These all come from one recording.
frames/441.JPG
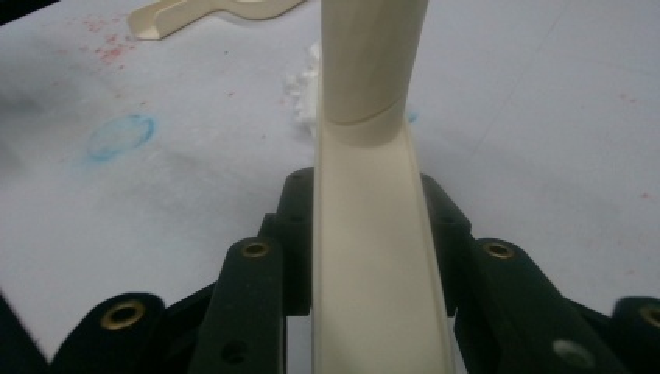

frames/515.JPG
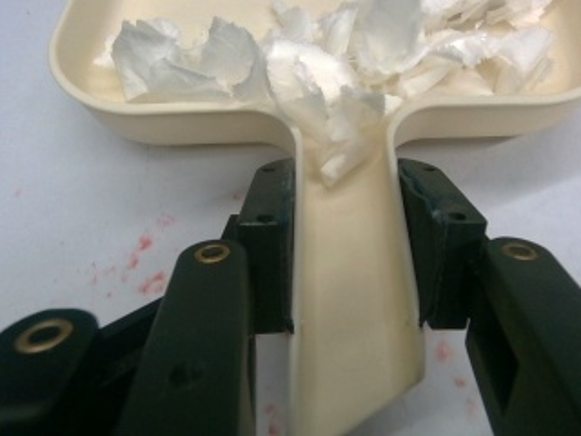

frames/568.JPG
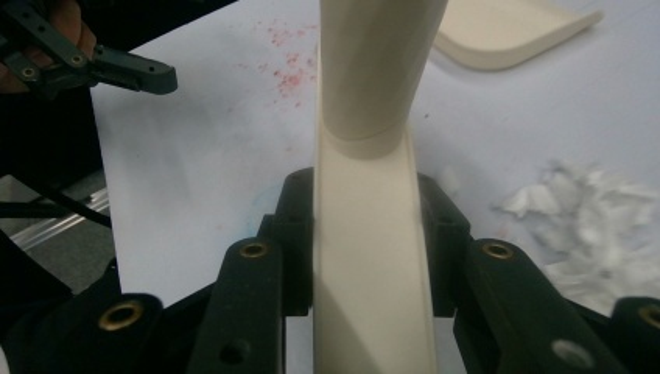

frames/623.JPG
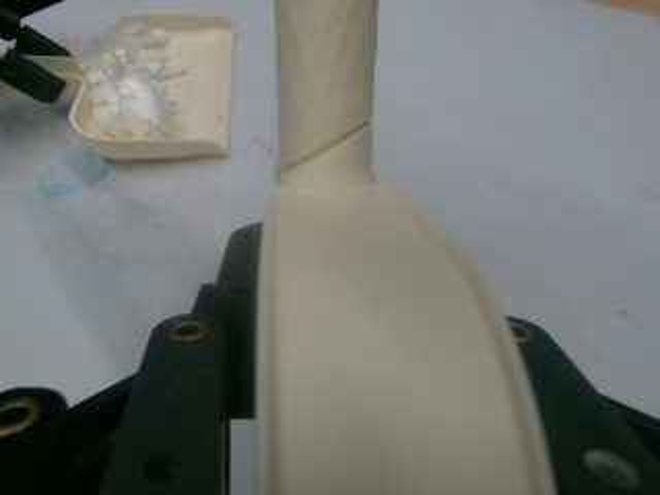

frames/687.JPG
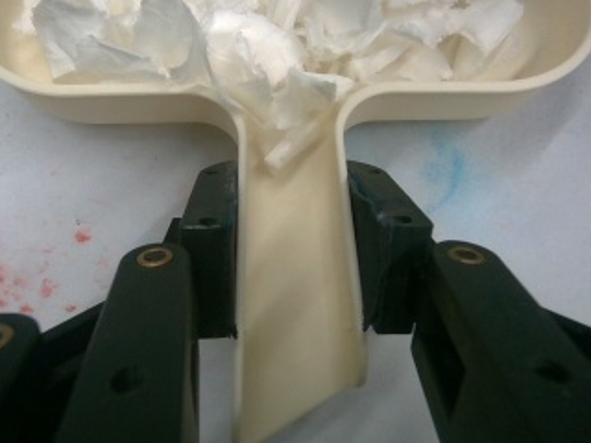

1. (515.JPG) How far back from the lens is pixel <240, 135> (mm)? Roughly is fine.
114
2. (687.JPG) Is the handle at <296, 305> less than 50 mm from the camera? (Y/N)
N
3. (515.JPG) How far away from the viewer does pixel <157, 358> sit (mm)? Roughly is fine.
53
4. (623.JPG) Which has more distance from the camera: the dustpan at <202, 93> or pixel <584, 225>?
dustpan at <202, 93>
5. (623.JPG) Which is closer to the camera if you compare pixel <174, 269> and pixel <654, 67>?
pixel <174, 269>
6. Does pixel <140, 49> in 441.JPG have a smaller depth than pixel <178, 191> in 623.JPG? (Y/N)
N
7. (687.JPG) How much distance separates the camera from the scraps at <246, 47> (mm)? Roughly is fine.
93
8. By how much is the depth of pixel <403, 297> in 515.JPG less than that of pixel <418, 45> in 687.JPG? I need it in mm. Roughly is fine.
22
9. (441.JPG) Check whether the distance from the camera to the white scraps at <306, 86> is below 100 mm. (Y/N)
N
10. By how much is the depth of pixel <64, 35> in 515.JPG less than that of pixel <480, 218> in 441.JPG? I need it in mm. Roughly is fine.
49
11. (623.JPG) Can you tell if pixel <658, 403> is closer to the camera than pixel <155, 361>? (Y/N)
N
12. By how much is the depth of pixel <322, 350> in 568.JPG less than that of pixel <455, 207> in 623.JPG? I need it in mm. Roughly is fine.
184
